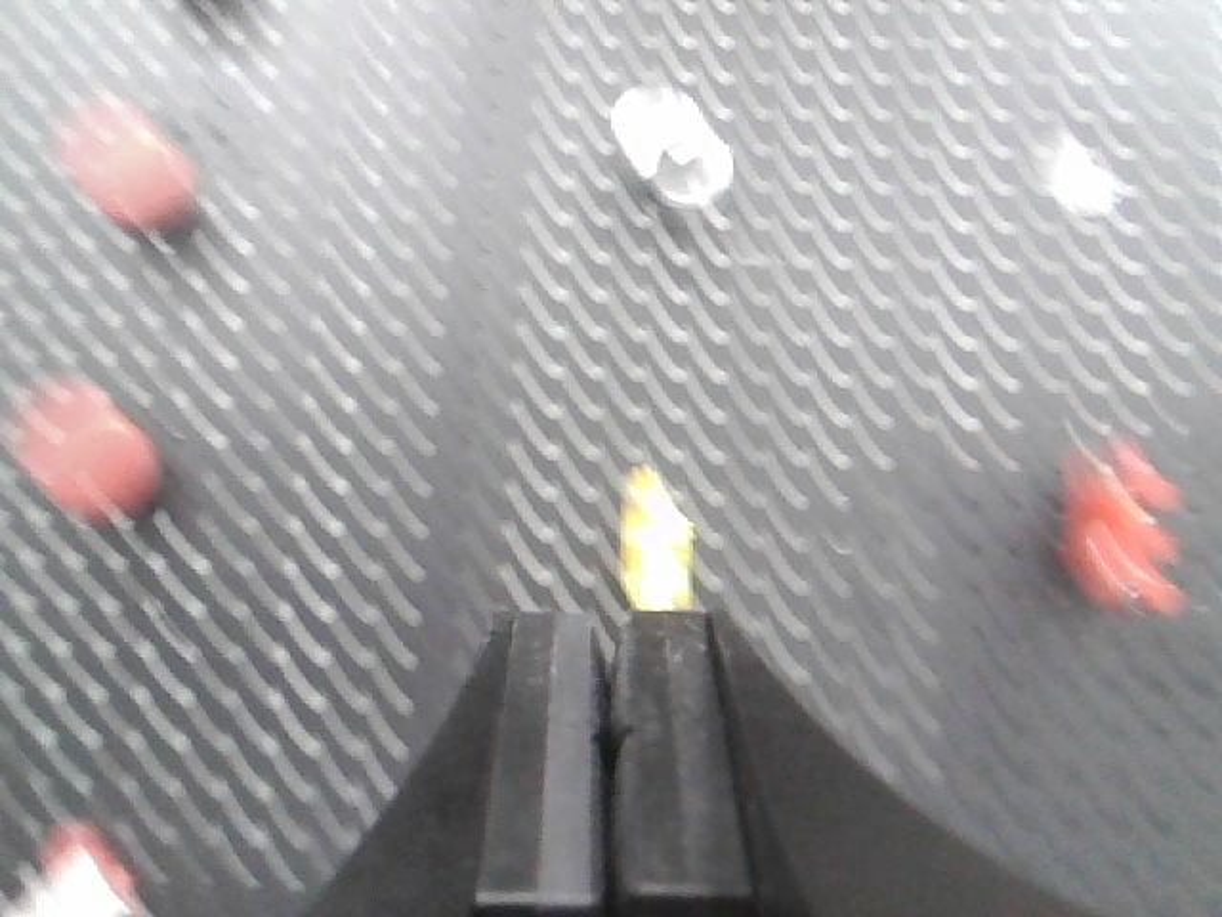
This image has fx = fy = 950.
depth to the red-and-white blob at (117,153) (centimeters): 37
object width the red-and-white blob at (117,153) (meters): 0.04
